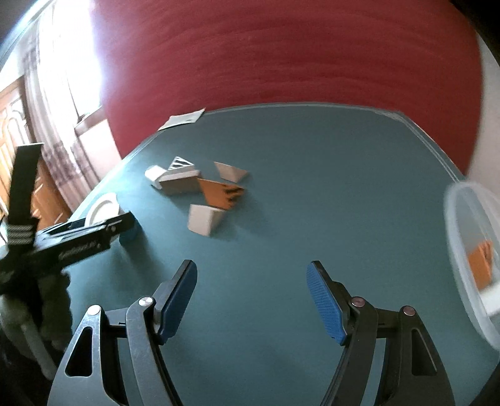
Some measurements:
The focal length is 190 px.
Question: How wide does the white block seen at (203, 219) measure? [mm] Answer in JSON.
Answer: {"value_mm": 34}

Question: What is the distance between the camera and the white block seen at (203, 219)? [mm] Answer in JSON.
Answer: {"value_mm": 198}

